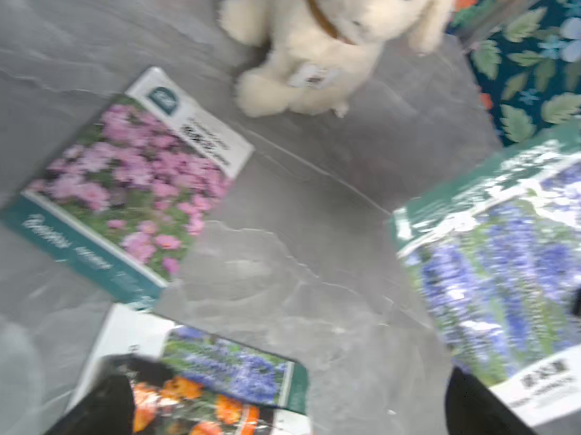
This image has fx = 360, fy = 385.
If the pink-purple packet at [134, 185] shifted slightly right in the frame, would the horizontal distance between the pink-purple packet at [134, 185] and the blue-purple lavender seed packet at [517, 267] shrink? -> yes
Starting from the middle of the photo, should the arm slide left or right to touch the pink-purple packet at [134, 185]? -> left
